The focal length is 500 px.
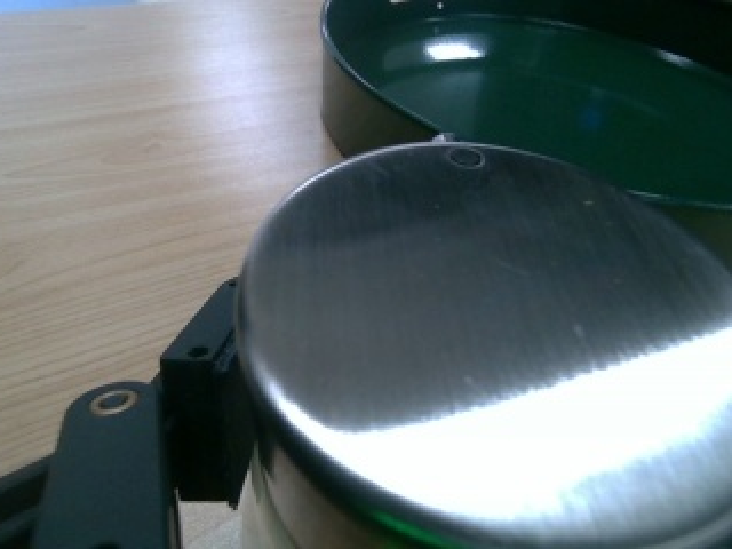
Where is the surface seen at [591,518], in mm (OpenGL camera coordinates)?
(24, -26, -51)

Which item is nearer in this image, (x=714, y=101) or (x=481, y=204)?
(x=481, y=204)

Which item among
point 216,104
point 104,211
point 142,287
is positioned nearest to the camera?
point 142,287

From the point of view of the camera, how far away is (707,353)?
65 mm

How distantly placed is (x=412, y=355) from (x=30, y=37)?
1.235 feet

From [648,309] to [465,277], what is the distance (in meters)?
0.03

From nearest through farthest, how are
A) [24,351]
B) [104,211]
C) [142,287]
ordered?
[24,351], [142,287], [104,211]

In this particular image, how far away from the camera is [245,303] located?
2.78 inches

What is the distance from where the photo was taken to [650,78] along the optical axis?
345mm

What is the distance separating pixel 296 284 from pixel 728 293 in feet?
0.21

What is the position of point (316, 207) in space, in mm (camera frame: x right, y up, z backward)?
(-8, 11, -84)

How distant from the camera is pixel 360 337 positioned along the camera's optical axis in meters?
0.07

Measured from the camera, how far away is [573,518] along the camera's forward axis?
5.2 centimetres

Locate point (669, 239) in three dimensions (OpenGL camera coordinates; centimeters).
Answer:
(5.0, 0.6, -8.0)

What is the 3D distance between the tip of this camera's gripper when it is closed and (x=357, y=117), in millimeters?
130

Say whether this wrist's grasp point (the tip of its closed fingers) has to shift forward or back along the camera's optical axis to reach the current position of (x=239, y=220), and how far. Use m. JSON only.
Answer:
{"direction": "forward", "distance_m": 0.098}

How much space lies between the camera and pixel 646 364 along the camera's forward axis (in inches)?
2.52

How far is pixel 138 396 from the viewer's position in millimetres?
79

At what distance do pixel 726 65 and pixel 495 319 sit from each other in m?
0.40

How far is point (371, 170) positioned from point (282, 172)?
15.3 cm

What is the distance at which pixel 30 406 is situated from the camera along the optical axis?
0.483 feet

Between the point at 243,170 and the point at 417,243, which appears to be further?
the point at 243,170

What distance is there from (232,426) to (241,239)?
5.01 inches

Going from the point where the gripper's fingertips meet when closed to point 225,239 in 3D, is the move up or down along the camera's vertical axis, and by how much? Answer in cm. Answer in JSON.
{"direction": "up", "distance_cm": 2.1}

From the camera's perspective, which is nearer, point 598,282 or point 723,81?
point 598,282

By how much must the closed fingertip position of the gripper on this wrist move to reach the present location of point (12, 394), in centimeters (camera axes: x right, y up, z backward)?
(-11.9, -3.0, -3.7)

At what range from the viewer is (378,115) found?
204 millimetres
